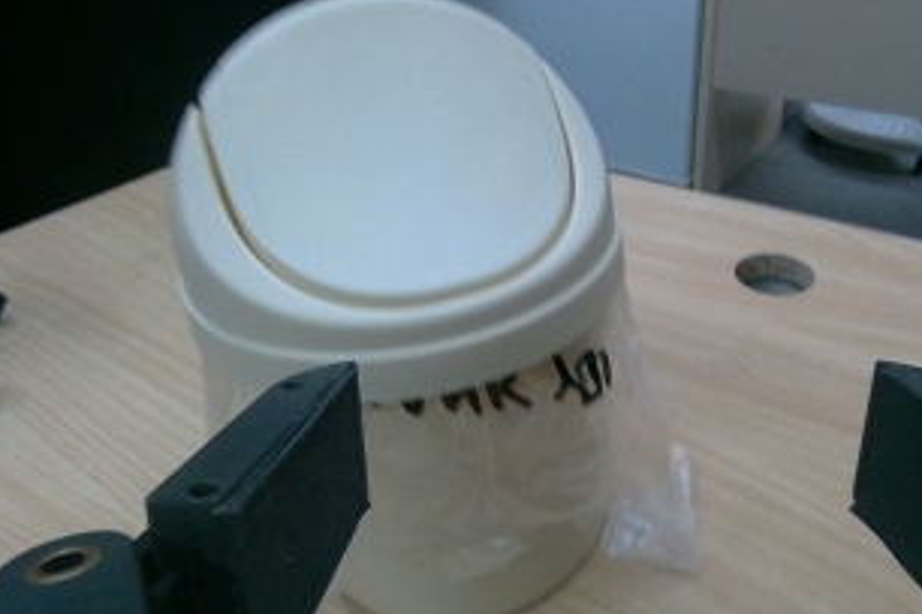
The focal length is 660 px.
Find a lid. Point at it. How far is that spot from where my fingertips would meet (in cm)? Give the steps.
Where the fingertips would meet: at (608, 392), depth ≈ 11.2 cm
Lid: at (396, 224), depth ≈ 16.2 cm
Ahead = object depth - fingertip depth = 16.2 - 11.2 = 5.0 cm
Right of the fingertips ≈ -4.8 cm
Down from the fingertips ≈ -3.9 cm
Total distance = √(ahead² + right² + down²) = √(5.0² + (-4.8)² + (-3.9)²) = 8.0 cm
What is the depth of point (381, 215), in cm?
16.2
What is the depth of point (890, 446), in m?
0.088
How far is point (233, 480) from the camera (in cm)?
6.6
